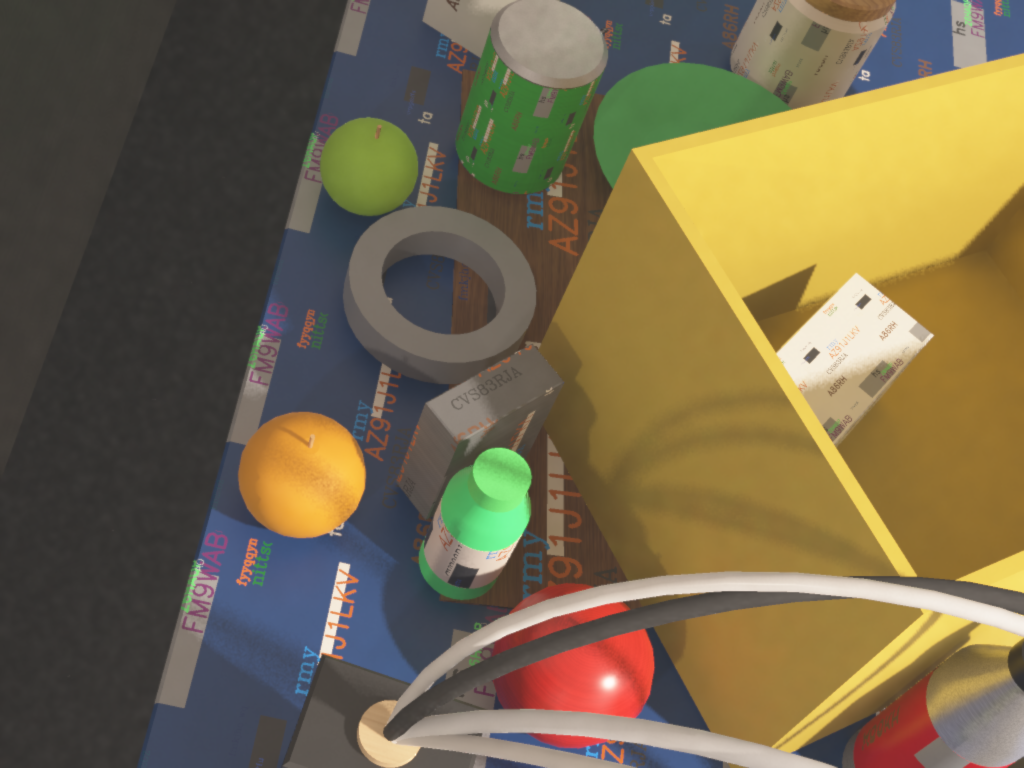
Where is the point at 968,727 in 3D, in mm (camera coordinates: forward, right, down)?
(737, 219, 165)

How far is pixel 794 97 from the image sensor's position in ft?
3.548

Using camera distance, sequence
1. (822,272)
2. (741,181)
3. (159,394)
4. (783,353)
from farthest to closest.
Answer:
1. (159,394)
2. (822,272)
3. (783,353)
4. (741,181)

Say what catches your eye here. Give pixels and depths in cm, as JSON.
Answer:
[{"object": "can", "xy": [530, 95], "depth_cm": 92.2}, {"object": "box", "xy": [478, 423], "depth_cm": 79.8}]

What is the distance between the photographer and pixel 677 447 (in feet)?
2.573

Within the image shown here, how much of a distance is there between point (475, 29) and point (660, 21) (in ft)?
0.520

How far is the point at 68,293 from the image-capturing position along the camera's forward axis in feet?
6.215

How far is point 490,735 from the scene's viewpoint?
806 mm

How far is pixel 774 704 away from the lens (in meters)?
0.769

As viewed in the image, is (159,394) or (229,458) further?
(159,394)

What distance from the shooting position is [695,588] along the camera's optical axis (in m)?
0.529

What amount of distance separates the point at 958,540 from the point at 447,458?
1.112 feet

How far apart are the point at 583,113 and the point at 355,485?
295 millimetres

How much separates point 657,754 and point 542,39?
1.392ft

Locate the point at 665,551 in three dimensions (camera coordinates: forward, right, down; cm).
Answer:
(82.5, 8.2, 9.0)

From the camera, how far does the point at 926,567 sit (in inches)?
36.33

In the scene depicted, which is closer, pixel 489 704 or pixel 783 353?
pixel 489 704

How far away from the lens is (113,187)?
199.8cm
